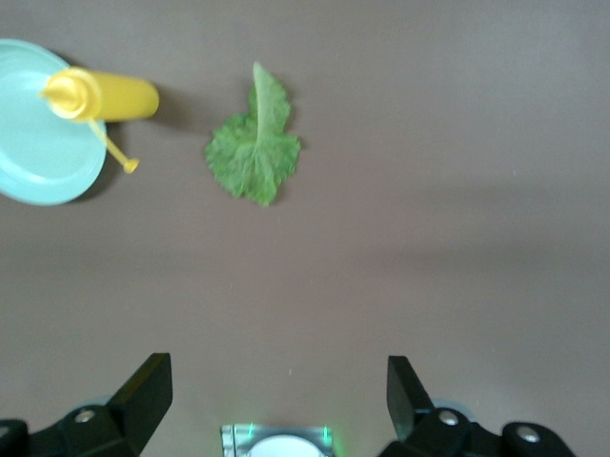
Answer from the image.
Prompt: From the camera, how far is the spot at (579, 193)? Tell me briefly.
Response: 19.4 inches from the camera.

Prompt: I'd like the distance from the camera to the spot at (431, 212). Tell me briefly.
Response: It's about 20.0 inches away.

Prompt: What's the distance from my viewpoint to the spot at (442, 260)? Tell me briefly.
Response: It's 20.9 inches away.

